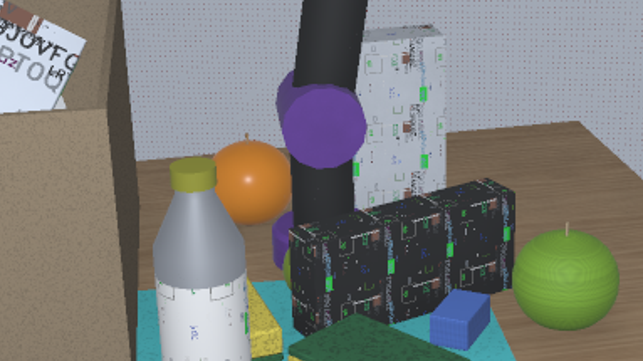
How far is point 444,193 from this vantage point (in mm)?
1084

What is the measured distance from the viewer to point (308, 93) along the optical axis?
1.084 metres

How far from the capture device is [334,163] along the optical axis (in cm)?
110.8

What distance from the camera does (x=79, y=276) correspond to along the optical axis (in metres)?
0.918

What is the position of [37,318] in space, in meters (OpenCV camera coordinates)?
(-0.191, 0.093, 0.925)

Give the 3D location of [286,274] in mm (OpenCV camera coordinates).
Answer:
(-28, 74, 1087)

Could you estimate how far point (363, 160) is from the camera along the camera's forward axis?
122.4 cm

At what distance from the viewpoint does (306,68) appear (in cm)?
109.7

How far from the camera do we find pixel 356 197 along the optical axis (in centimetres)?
123.5

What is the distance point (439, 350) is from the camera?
3.073 ft

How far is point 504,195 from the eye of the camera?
1.079 metres
